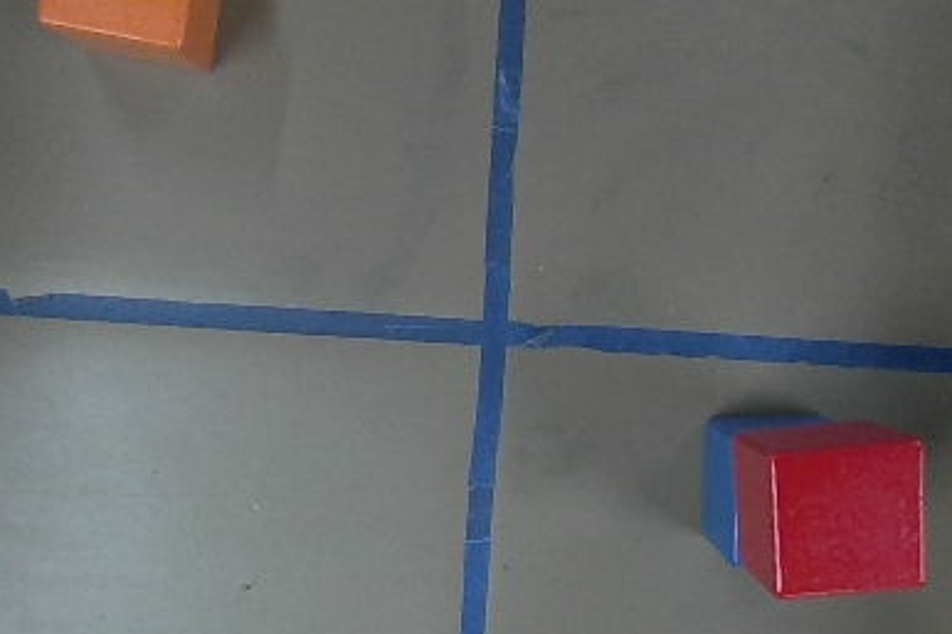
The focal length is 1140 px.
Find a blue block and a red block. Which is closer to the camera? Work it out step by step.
Blue block: at (721, 519), depth ~ 43.4 cm
Red block: at (829, 494), depth ~ 36.6 cm
Comparison: 36.6 < 43.4
Closer: red block
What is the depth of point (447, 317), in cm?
44.9
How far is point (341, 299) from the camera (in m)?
0.447
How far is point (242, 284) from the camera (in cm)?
44.6
